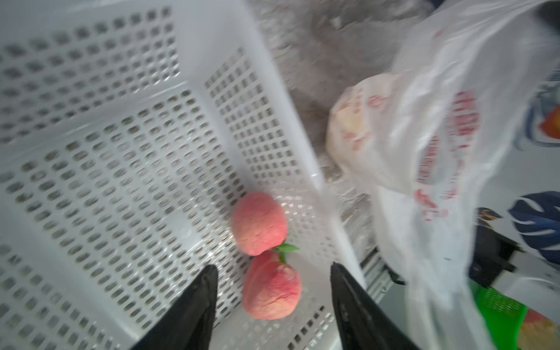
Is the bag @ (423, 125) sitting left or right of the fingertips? right
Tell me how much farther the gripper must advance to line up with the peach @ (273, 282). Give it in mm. 84
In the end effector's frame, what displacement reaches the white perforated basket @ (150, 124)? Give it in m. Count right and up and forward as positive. (-0.134, 0.030, 0.144)
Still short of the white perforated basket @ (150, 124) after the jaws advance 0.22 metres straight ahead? Nope
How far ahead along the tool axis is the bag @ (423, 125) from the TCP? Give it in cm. 9.3
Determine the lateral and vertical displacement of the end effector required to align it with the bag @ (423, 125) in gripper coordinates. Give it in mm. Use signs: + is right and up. (119, 43)
